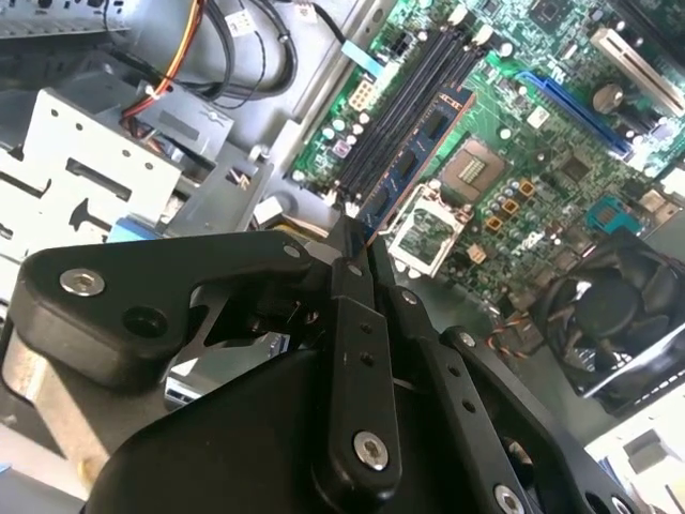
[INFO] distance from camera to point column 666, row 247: 29.6 cm
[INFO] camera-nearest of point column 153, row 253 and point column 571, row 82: point column 153, row 253
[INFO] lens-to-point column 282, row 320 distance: 11.0 cm
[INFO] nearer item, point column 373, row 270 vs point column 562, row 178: point column 373, row 270
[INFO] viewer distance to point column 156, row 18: 28.9 cm
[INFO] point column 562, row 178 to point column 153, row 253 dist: 33.5 cm
